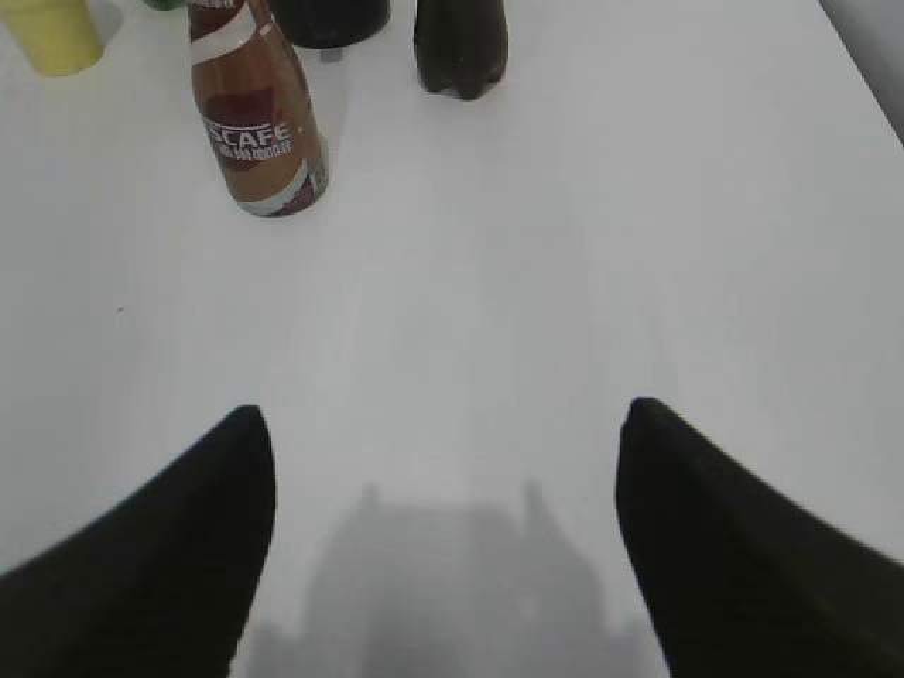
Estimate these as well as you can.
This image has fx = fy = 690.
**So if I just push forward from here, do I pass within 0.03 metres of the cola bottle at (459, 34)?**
no

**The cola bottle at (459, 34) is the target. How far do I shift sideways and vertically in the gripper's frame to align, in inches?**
right by 0.5 inches, then up by 2.1 inches

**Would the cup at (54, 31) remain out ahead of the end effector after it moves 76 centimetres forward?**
no

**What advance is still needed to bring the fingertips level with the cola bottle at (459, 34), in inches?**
roughly 12.3 inches

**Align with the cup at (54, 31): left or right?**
left

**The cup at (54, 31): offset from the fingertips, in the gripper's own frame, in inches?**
left by 9.3 inches, then up by 2.1 inches, then forward by 14.7 inches

